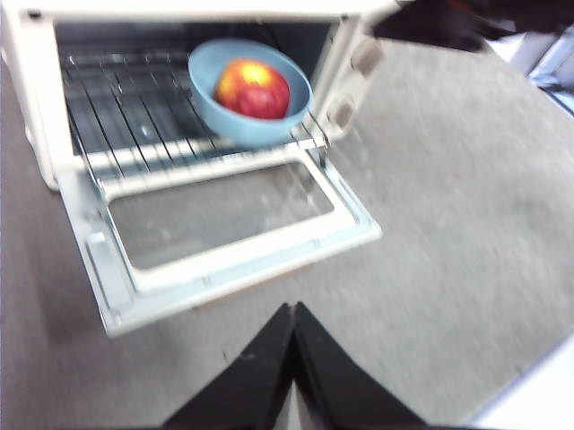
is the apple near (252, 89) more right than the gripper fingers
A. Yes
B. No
B. No

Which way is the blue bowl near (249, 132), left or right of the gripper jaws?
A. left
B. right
A. left

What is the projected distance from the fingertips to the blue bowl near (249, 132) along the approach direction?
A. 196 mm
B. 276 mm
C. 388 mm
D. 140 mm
B. 276 mm

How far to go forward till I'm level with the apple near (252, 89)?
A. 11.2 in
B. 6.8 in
A. 11.2 in

